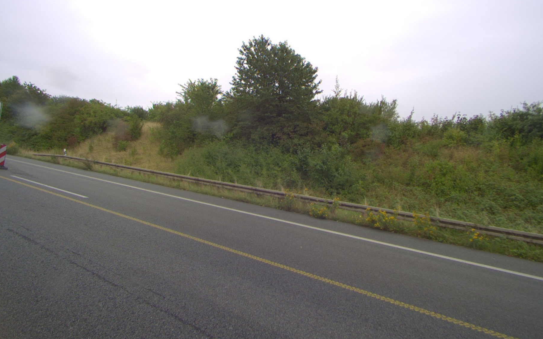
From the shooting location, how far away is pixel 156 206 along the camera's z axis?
31.0 ft

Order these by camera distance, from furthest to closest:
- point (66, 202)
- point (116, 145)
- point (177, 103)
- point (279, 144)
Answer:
point (177, 103)
point (116, 145)
point (279, 144)
point (66, 202)

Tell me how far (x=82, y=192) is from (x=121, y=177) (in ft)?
32.3

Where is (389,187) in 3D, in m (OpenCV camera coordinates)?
(6.46, 0.98, 16.32)

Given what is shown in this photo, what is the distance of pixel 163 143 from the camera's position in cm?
2892

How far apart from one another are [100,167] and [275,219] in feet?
60.7

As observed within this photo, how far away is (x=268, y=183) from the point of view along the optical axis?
18.4 meters

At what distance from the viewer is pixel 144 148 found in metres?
28.2

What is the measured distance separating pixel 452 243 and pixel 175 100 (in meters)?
33.3

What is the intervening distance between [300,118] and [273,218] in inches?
509

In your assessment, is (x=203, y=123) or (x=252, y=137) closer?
(x=252, y=137)

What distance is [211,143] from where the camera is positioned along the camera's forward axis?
23894 millimetres

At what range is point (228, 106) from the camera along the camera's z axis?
29461 mm

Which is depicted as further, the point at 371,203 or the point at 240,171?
the point at 240,171

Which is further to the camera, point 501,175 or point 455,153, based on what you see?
point 455,153

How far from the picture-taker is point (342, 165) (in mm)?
17596

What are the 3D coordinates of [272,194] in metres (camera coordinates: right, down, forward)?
(0.04, 1.18, 14.28)

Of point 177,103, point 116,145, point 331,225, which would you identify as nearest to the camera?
point 331,225

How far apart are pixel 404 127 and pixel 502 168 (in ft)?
22.0

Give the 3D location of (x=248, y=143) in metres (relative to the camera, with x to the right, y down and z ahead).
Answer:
(-1.82, -1.97, 23.28)

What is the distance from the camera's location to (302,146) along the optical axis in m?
20.6

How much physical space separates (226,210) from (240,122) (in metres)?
16.3

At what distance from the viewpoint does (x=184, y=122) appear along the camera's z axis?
28.9 metres
